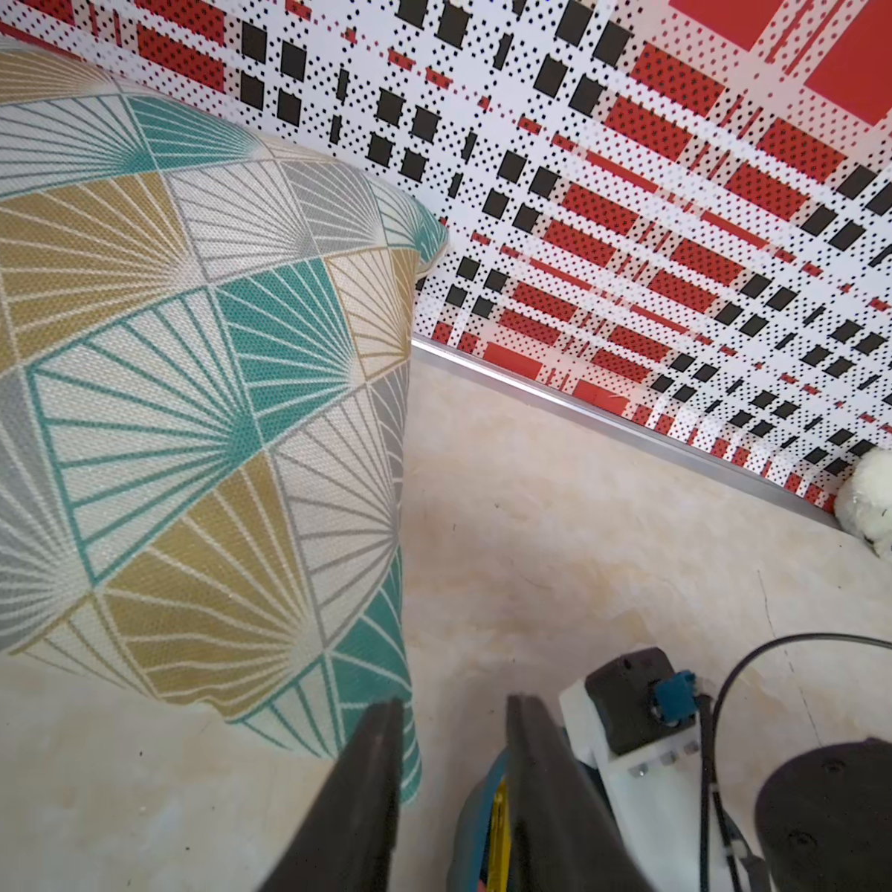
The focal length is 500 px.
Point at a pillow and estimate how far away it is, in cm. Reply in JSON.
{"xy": [40, 347], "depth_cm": 17.4}
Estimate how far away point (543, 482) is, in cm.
47.0
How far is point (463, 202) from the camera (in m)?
0.461
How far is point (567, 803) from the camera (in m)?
0.067
